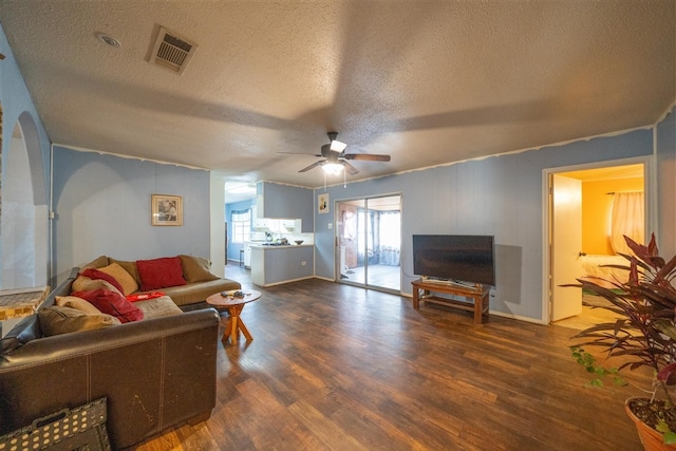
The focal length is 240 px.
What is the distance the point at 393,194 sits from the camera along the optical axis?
4.89 m

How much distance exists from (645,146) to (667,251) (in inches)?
46.5

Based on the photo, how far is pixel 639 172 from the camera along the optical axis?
464 centimetres

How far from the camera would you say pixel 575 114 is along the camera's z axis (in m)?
2.41

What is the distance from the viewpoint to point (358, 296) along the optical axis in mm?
4734

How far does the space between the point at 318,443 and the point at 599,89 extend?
132 inches

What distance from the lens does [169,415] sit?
1.56 meters

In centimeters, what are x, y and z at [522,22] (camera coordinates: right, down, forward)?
(102, -112, 135)

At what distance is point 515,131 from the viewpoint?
283 centimetres

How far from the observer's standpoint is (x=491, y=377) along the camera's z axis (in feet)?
7.07

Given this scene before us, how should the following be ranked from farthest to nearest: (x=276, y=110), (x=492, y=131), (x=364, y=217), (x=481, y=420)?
(x=364, y=217)
(x=492, y=131)
(x=276, y=110)
(x=481, y=420)

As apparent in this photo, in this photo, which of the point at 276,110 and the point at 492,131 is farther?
the point at 492,131

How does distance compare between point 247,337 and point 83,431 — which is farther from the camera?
point 247,337

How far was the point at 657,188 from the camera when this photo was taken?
2.55 metres

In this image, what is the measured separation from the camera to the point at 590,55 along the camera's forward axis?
1.59 metres

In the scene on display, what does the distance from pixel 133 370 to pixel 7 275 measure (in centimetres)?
216

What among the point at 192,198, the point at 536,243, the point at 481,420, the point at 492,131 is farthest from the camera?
the point at 192,198

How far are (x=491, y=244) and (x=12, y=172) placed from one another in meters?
5.79

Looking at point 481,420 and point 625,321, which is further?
point 481,420

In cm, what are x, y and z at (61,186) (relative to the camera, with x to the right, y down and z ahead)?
(-380, -54, 335)

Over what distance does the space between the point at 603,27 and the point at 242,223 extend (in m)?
9.31

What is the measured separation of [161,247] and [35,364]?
3.36 meters

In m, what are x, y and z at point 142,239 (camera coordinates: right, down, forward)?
(-3.20, 0.22, 3.99)
